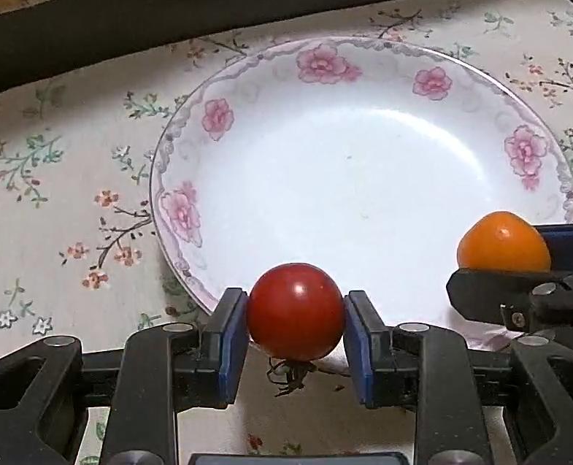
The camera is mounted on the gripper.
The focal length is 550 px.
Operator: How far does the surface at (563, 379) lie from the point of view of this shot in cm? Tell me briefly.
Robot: Approximately 8.7 cm.
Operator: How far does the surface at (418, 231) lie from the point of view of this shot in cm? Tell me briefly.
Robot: Approximately 23.5 cm.
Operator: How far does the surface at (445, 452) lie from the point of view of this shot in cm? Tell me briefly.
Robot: Approximately 6.5 cm.
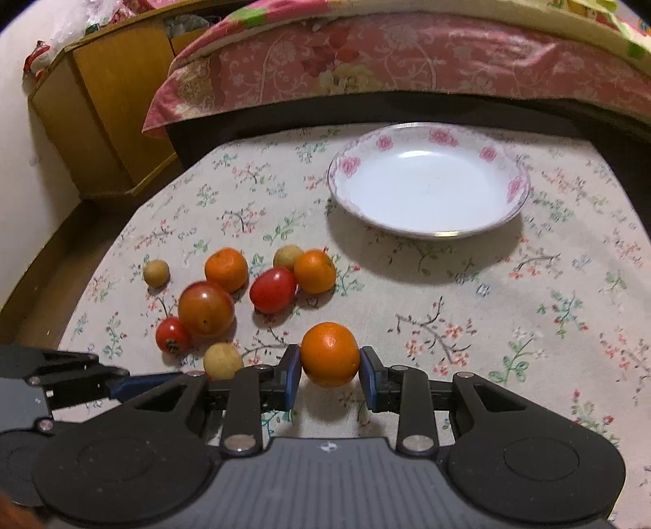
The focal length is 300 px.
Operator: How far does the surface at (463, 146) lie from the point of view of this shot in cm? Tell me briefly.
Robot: Approximately 27.6 cm.
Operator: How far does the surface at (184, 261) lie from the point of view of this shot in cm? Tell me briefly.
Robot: Approximately 27.6 cm.
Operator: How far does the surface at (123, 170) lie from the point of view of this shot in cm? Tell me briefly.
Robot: Approximately 69.1 cm.
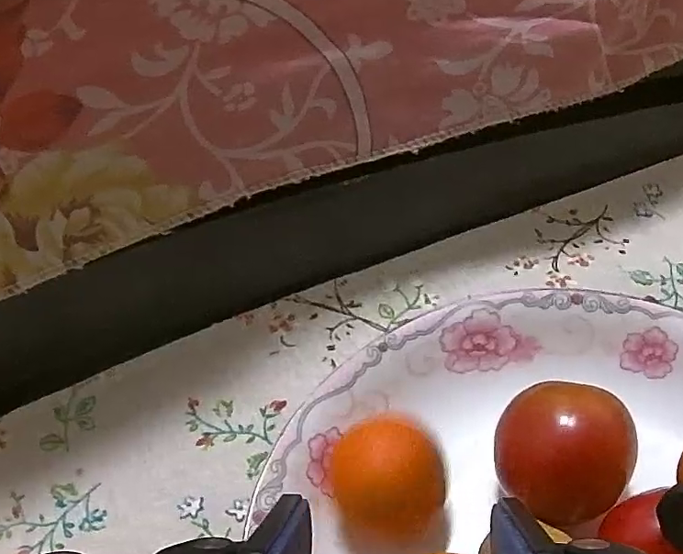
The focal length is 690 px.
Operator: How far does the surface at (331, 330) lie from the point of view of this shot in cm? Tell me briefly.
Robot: Approximately 26.8 cm.
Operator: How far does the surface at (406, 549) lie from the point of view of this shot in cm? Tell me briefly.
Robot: Approximately 18.8 cm.
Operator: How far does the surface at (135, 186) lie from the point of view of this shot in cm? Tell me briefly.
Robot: Approximately 23.2 cm.
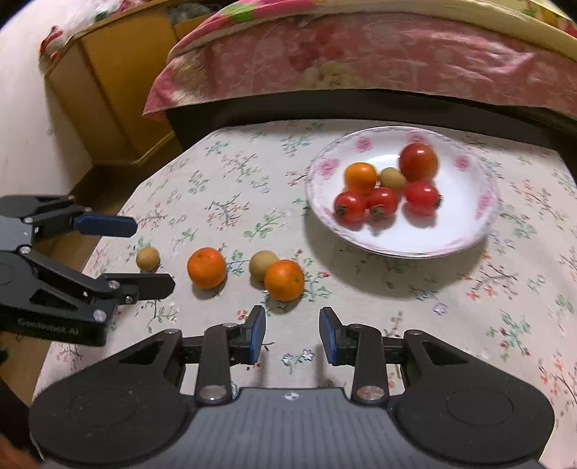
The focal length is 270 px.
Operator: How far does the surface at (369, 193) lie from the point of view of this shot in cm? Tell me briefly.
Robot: Approximately 22.1 cm.
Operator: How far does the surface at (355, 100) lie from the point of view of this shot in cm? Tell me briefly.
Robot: Approximately 32.4 cm.
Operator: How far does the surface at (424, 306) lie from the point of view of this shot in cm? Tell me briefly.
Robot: Approximately 18.0 cm.
